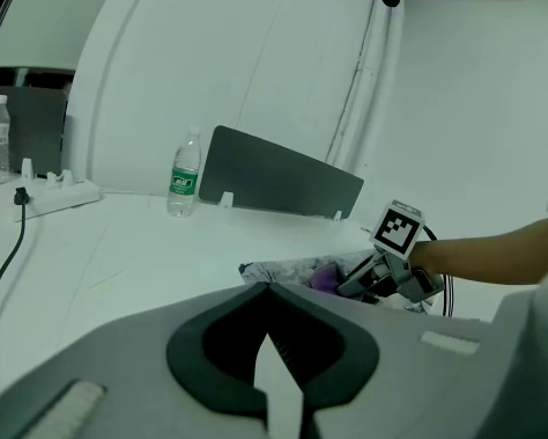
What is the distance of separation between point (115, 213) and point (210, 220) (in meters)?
0.242

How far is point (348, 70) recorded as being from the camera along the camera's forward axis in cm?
66.6

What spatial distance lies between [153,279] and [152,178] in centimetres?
43.4

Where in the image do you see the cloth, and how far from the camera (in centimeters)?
(323, 276), 33.1 centimeters

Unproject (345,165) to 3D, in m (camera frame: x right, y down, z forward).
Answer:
(0.413, -0.307, 0.936)

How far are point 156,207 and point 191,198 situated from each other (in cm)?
10.8

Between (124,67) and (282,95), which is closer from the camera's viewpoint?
(124,67)

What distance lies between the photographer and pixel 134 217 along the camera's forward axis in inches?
13.23

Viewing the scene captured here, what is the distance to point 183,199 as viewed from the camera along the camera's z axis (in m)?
0.395

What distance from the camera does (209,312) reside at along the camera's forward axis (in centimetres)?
7.2

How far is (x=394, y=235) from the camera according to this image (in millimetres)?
232

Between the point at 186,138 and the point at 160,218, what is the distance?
20.4 cm

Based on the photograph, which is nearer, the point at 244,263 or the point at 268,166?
the point at 244,263

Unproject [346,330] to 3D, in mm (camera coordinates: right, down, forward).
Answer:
(28, 44, 61)

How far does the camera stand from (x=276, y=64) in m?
0.517

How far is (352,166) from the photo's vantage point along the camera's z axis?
0.951 meters

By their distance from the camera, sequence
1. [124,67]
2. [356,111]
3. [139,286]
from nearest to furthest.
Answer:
[139,286] → [124,67] → [356,111]

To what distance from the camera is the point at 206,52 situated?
1.288ft
